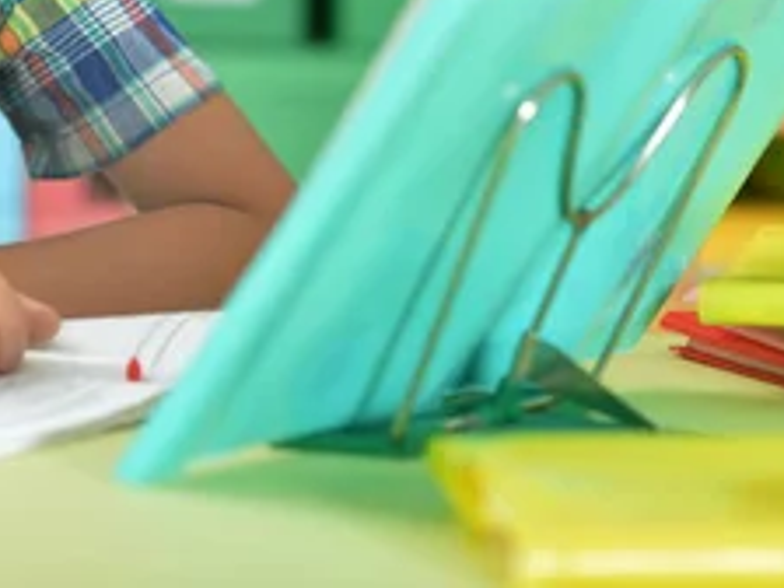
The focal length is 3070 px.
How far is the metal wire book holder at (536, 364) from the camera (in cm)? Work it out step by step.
Edges: (287, 444), (746, 52)
True span ≈ 17.7 cm
Span in the image = √((746 - 287)² + (444 - 52)²) = 604 px
Depth = focal length × true span / span in the image = 3070 × 17.7 / 604 = 90.0 cm
